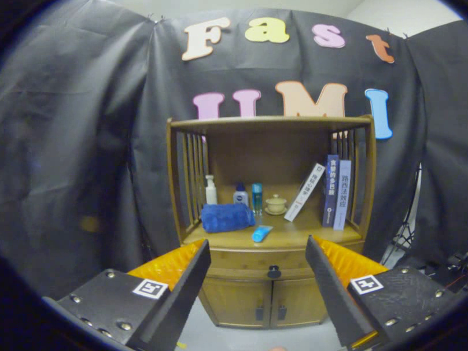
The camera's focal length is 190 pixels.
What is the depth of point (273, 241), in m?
0.514
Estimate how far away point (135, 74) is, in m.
0.662
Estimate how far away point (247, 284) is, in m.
0.512
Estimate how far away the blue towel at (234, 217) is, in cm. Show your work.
Real span ≈ 17.5 cm
Opposite edges: (201, 218), (254, 217)
Apparent span = √((254 − 201)² + (218 − 217)²) = 53 px
Depth = focal length × real span / apparent span = 190 × 17.5 / 53 = 62.7 cm
